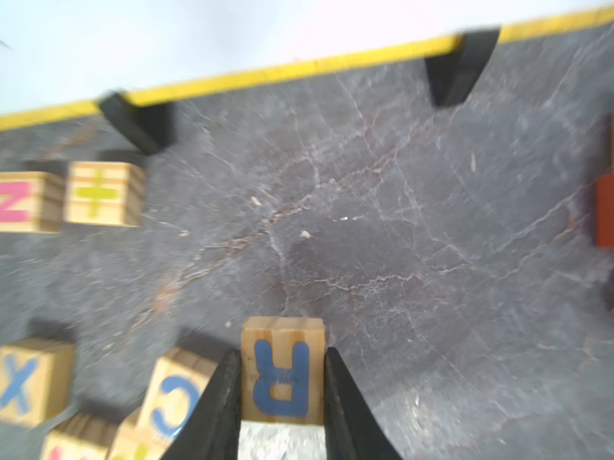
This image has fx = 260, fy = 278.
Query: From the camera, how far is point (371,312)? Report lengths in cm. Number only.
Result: 12.7
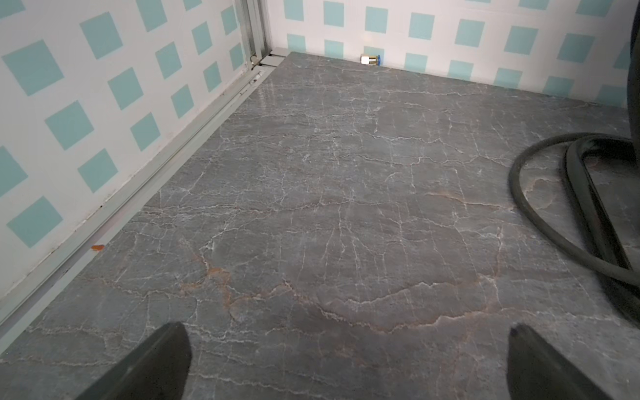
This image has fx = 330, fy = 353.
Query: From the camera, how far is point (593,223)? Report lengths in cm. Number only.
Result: 22.0
